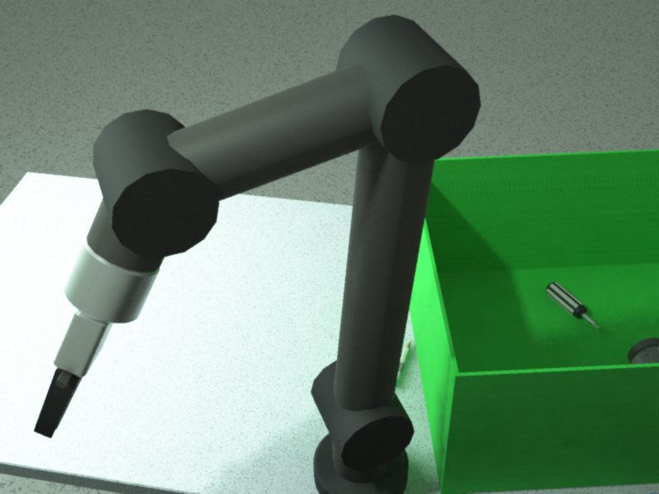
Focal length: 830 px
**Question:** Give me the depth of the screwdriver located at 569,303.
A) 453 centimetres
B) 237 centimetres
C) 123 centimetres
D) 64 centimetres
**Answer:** C)

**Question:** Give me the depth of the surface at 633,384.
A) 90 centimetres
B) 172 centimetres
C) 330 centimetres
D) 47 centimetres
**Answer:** A)

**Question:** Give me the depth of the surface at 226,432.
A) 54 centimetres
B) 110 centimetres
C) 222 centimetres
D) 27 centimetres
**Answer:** B)

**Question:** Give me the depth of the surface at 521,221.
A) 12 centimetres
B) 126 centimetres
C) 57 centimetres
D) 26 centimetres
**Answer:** B)

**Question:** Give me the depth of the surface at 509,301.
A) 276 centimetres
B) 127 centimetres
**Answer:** B)

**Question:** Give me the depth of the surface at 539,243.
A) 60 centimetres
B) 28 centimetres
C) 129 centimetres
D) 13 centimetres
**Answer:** C)

